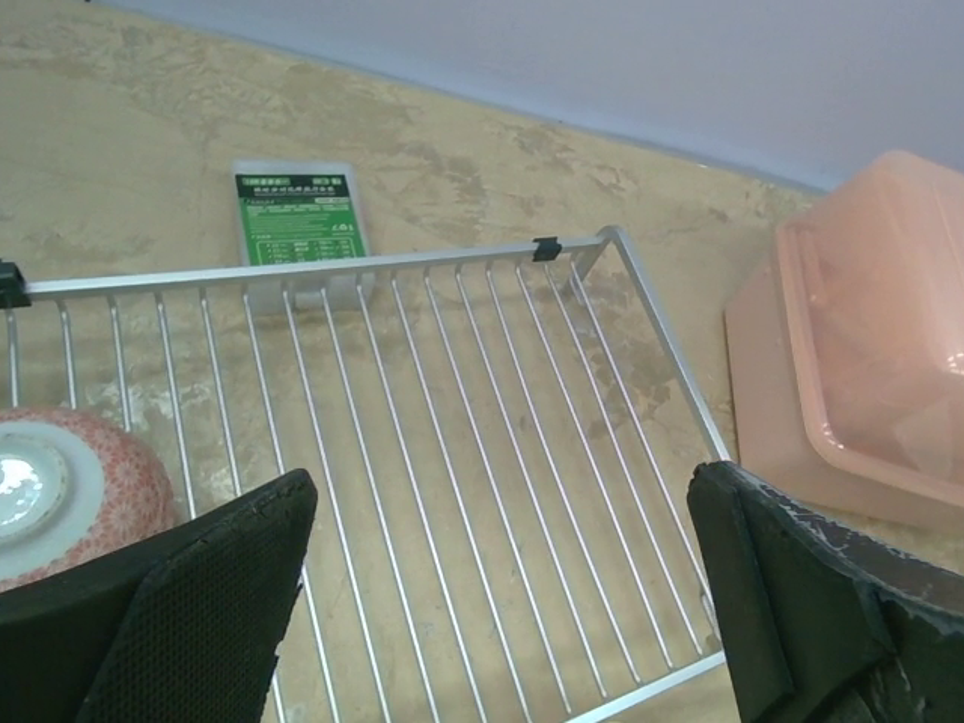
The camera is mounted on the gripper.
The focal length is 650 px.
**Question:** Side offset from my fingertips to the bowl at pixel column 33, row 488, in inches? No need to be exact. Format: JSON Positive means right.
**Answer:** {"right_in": -8}

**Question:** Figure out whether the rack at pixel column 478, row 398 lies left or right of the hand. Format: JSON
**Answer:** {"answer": "left"}

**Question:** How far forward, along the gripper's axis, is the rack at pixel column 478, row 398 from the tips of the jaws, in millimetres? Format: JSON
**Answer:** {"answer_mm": 223}

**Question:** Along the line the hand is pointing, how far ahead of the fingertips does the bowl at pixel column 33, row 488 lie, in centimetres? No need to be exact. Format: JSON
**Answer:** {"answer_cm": 6}

